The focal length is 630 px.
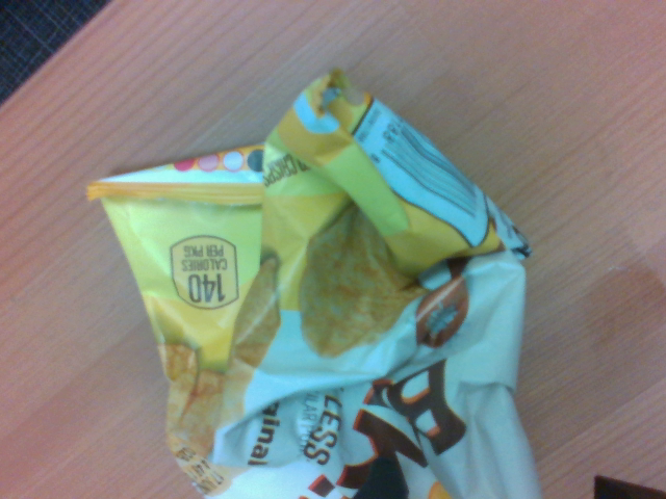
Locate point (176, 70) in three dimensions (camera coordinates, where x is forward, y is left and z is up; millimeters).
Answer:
(148, 37, 40)

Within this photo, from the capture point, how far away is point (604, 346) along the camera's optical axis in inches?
6.11

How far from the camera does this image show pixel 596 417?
0.158m

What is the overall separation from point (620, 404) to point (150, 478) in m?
0.121

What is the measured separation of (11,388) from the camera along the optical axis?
16.3 centimetres

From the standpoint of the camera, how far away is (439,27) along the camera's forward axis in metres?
0.144

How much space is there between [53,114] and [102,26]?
0.024 meters

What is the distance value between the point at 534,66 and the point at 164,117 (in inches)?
3.40

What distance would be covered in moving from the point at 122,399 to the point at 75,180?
5.7cm

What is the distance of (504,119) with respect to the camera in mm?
147

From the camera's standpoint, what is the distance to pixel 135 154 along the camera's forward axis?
0.152m

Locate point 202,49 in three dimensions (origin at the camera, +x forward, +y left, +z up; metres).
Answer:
(0.147, 0.031, 0.045)

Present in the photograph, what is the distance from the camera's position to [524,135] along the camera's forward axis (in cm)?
14.7

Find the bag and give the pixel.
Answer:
(334, 334)

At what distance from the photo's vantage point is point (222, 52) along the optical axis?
147 mm
